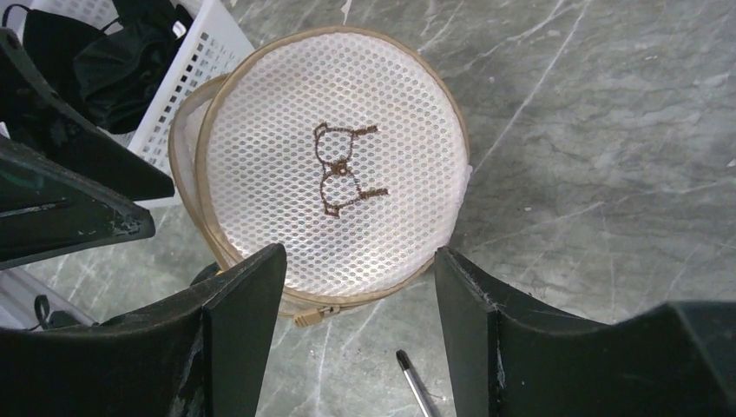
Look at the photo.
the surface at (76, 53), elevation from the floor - 70 millimetres
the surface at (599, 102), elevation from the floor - 0 millimetres
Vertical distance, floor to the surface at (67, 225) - 194 millimetres
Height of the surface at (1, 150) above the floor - 223 millimetres
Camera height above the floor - 285 millimetres
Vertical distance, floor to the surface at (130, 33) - 55 millimetres
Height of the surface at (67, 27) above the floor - 81 millimetres
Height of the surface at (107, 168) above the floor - 162 millimetres
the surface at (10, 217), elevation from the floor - 211 millimetres
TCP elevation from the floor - 153 millimetres
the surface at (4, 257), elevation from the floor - 207 millimetres
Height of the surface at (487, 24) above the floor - 0 millimetres
